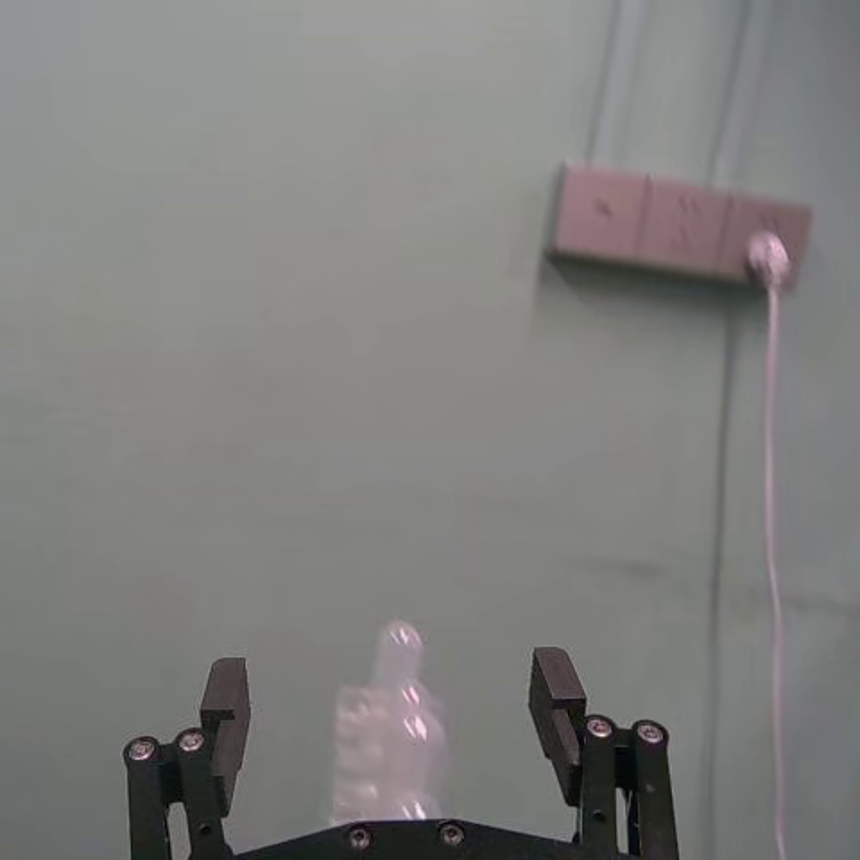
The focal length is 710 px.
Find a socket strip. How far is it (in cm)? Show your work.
Location: (678, 223)
Edges: (551, 207), (806, 250)
Size in the image = √((806 − 551)² + (250 − 207)²) = 259 px
Actual size ≈ 26.0 cm
Distance = focal length × actual size / size in the image = 710 × 26.0 / 259 = 71.3 cm
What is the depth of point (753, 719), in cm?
78.0
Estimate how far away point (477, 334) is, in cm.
72.6
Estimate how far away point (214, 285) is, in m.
0.707
